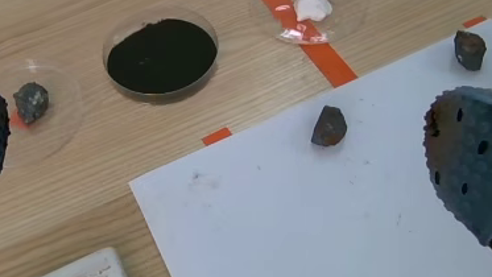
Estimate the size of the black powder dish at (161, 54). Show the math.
Real size: about 8.9 cm
Edge pixels: (104, 54), (216, 54)
Size in pixels = 216 - 104 = 112 px
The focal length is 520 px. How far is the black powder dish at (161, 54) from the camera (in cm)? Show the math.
Distance from the camera = focal length * real size / size in pixels = 520 * 8.9 / 112 = 41.3 cm
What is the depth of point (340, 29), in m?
0.400
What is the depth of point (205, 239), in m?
0.316
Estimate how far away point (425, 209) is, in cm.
31.0
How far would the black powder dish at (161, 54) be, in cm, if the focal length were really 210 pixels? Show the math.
Distance from the camera = focal length * real size / size in pixels = 210 * 8.9 / 112 = 16.7 cm
